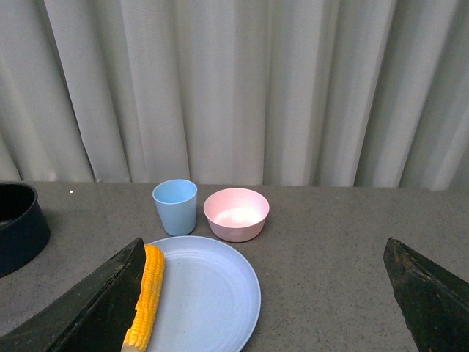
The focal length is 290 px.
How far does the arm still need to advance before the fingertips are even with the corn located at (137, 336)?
0.120 m
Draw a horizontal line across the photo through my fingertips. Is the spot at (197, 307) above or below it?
below
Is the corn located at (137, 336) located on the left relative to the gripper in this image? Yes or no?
yes
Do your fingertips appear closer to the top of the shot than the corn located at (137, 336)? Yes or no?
yes
